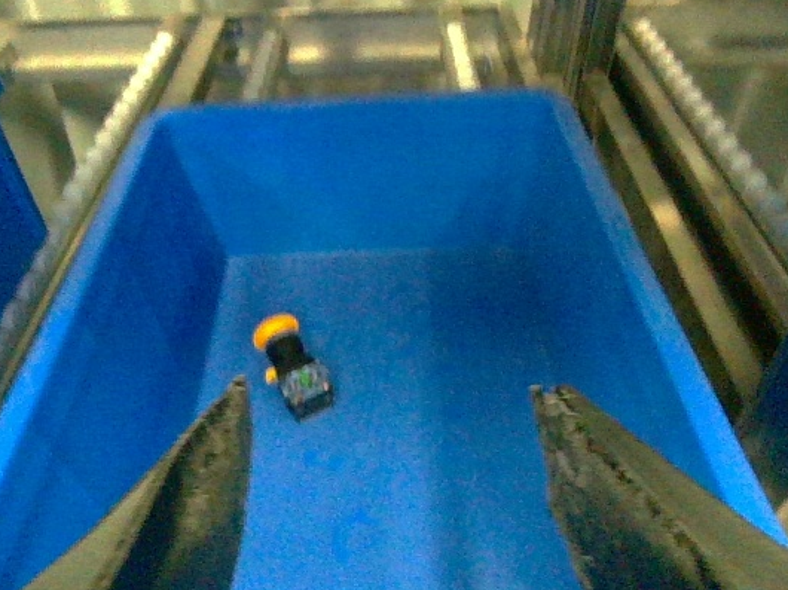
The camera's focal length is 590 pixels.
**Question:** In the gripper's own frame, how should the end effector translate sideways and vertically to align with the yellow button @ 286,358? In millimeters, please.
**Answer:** The sideways and vertical offset from the gripper's axis to the yellow button @ 286,358 is 59 mm left and 225 mm down.

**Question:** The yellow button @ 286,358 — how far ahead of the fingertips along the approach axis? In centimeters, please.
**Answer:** Depth-wise, along the approach, the yellow button @ 286,358 lies in front of the fingers by 29.6 cm.

